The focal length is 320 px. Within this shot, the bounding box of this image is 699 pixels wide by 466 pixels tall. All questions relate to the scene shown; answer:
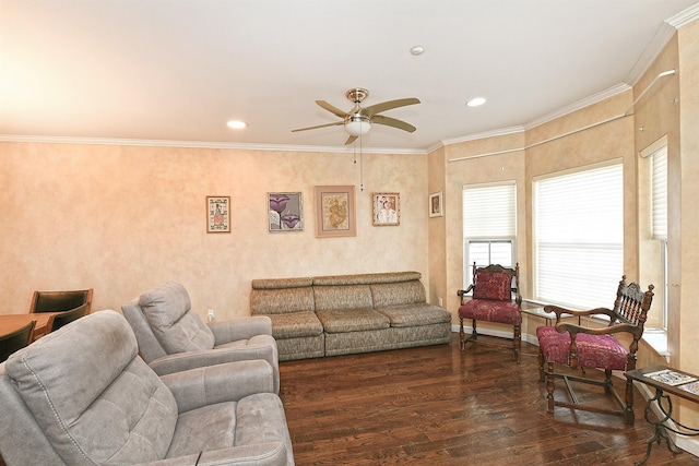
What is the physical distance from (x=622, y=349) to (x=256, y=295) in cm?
375

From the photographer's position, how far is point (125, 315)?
2.18 metres

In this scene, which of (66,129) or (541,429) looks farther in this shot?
(66,129)

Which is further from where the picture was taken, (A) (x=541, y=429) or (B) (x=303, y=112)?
(B) (x=303, y=112)

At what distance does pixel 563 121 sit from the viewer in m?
3.54

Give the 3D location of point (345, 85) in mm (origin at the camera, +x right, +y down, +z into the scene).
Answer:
(-32, -1253, 2760)

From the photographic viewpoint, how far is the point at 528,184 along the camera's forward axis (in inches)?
159

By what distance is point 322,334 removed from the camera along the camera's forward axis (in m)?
3.80

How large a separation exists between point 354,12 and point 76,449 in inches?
93.2

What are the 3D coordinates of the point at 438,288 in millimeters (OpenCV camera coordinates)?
(1329, 832, 4852)

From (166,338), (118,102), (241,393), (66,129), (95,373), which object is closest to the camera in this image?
(95,373)

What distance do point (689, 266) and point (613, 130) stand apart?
5.23 feet

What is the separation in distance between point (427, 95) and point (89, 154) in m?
4.10

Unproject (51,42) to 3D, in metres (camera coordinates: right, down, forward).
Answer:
(-1.91, -1.23, 2.09)

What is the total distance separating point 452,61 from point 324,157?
2.55 m

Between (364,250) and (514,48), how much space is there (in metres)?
3.16

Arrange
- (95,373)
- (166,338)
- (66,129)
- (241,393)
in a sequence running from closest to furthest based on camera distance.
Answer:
(95,373)
(241,393)
(166,338)
(66,129)

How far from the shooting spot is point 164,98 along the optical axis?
295 centimetres

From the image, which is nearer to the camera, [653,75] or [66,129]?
[653,75]

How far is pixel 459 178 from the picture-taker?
177 inches

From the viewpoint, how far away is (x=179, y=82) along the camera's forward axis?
2666mm

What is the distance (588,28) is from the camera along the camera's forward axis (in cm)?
212

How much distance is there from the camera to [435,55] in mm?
2344
